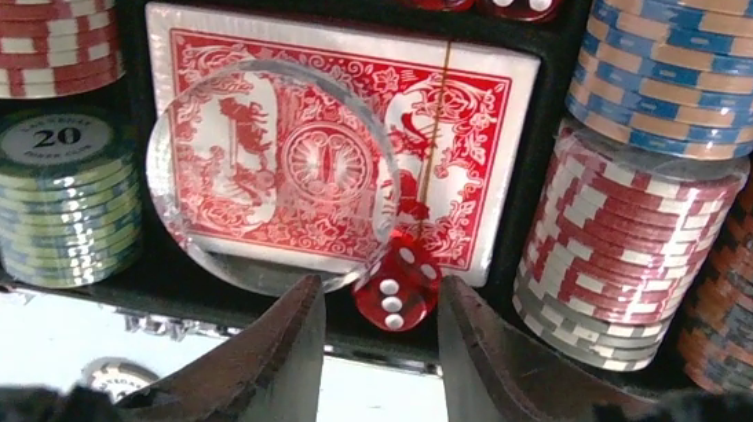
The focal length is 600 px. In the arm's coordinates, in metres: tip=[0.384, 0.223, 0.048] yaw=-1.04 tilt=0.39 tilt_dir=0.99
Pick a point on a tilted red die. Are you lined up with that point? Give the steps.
Tilted red die: pixel (398, 282)
Where the gripper would land: (379, 290)
Offset right in the picture ≈ 0.005 m
Offset up in the picture ≈ 0.004 m
Picture right, in the arm's axes = (cos(yaw), sin(yaw)) = (cos(-1.04), sin(-1.04)) = (0.506, -0.862)
Picture up, in the arm's axes = (-sin(yaw), cos(yaw)) = (0.862, 0.506)
Move = offset right * picture right + offset up * picture up = 0.005 * (0.506, -0.862) + 0.004 * (0.862, 0.506) = (0.006, -0.002) m
Target = tip + move = (0.384, 0.223) + (0.006, -0.002) = (0.390, 0.221) m
Length of the move = sqrt(0.006^2 + (-0.002)^2) = 0.006 m
Lined up (within 0.02 m)? 0.006 < 0.02, so yes
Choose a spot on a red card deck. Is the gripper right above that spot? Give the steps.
Red card deck: pixel (344, 151)
Where the gripper would land: (379, 290)
Offset right in the picture ≈ -0.010 m
Offset up in the picture ≈ 0.032 m
Picture right, in the arm's axes = (cos(yaw), sin(yaw)) = (cos(-1.04), sin(-1.04)) = (0.506, -0.862)
Picture up, in the arm's axes = (-sin(yaw), cos(yaw)) = (0.862, 0.506)
Move = offset right * picture right + offset up * picture up = -0.010 * (0.506, -0.862) + 0.032 * (0.862, 0.506) = (0.023, 0.025) m
Target = tip + move = (0.384, 0.223) + (0.023, 0.025) = (0.407, 0.248) m
Length of the move = sqrt(0.023^2 + 0.025^2) = 0.034 m
Lined up (within 0.02 m)? 0.034 >= 0.02, so no
